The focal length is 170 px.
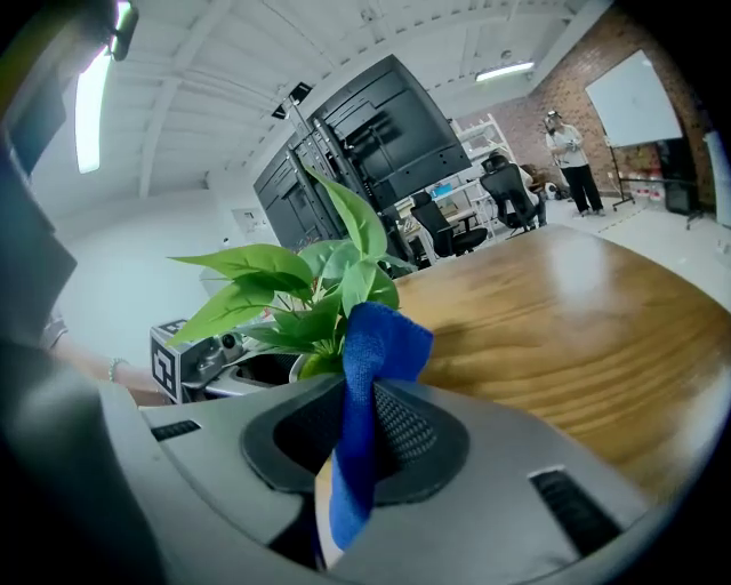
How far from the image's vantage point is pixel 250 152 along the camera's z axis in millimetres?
1645

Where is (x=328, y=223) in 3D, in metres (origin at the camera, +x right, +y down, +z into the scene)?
(-0.169, -0.313, 0.760)

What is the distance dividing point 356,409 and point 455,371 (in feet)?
0.396

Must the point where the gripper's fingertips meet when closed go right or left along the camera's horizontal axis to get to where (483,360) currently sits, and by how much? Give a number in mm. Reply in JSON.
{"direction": "right", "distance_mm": 131}

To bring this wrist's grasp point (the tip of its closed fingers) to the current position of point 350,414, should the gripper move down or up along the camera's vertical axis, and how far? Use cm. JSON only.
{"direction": "down", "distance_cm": 2.4}

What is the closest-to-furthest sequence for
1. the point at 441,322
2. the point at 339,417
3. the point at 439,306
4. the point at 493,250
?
1. the point at 339,417
2. the point at 441,322
3. the point at 439,306
4. the point at 493,250

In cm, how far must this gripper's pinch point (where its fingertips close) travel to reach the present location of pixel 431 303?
25.1

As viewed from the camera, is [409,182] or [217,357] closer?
[217,357]

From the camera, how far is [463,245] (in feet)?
5.444

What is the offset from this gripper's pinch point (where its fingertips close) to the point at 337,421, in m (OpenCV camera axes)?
(-0.010, 0.028, -0.015)

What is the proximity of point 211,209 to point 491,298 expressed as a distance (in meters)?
2.506

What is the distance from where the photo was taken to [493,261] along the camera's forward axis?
1.064ft

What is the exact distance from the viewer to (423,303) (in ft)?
1.092

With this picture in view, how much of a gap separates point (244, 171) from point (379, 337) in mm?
2980

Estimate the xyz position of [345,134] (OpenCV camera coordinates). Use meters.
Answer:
(-0.080, -0.653, 0.570)

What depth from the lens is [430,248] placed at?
91.16 inches

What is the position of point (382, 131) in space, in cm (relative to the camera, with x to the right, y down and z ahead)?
(7.3, -67.8, 57.9)

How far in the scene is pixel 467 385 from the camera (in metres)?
0.139

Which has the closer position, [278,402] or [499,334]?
[278,402]

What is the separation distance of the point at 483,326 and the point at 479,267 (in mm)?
199

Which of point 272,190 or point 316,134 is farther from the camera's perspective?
point 272,190

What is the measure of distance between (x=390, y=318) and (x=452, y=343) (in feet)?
0.445

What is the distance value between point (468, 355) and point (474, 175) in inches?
147.12

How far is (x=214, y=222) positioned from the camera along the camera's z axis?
1.495m

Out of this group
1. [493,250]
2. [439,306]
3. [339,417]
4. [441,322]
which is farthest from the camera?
[493,250]

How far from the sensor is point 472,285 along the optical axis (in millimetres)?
293

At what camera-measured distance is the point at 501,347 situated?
0.150 meters
